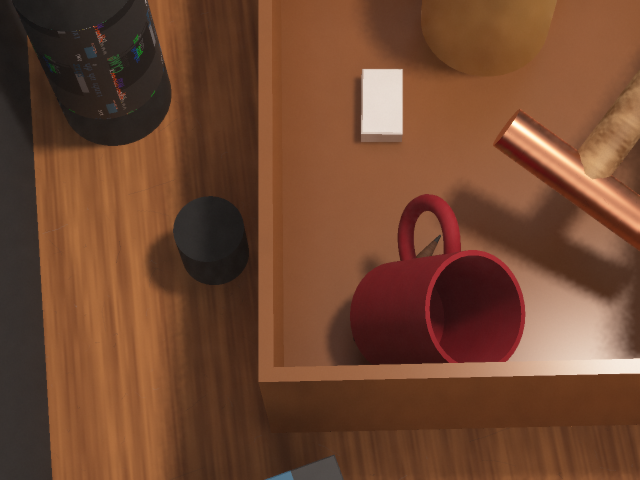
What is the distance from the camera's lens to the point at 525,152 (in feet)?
2.454

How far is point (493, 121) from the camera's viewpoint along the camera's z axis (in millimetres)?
862

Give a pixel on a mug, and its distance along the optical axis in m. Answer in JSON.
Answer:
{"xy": [459, 301], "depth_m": 0.788}

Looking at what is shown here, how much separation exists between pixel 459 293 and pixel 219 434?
0.172m

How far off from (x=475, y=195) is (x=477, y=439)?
0.163 meters

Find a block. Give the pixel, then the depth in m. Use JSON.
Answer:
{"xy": [381, 105], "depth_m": 0.853}

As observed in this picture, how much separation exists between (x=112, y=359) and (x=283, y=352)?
0.359ft

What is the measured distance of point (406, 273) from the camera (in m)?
0.739

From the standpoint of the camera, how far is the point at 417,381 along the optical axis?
683 millimetres

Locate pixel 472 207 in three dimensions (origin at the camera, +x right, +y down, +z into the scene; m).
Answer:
(0.100, -0.021, 0.840)

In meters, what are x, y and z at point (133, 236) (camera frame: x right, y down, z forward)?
(-0.123, -0.002, 0.841)

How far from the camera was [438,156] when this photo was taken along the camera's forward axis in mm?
854

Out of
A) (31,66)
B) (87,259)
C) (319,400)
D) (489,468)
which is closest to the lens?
(319,400)

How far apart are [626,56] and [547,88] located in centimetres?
6.1

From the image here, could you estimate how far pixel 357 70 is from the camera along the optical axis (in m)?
0.879

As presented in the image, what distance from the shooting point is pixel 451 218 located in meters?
0.732

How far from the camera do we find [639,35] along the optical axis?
0.884 meters

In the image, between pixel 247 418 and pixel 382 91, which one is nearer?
pixel 247 418

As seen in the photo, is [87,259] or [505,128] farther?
[87,259]
